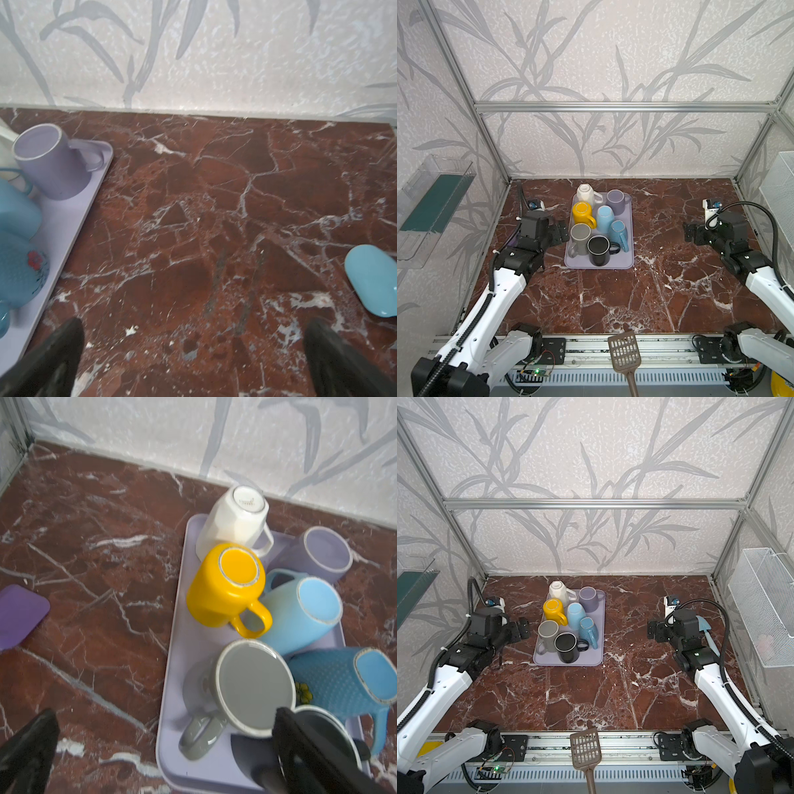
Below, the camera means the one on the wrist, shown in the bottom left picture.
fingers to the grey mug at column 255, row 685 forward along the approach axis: 8.0 cm
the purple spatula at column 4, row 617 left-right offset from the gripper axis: left by 20.2 cm
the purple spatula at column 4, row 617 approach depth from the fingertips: 18.2 cm
